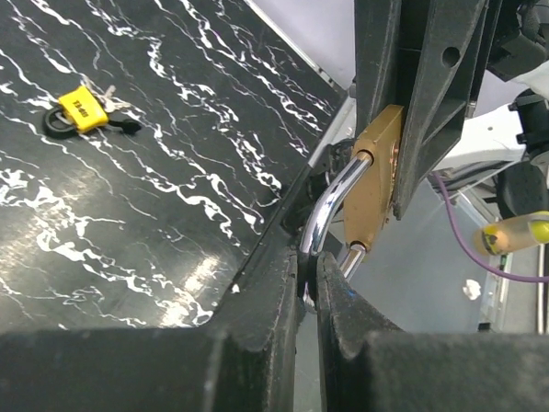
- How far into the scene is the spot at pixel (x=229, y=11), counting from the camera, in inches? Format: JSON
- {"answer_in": 27.9}
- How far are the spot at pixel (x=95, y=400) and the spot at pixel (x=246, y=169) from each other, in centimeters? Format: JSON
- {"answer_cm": 59.8}
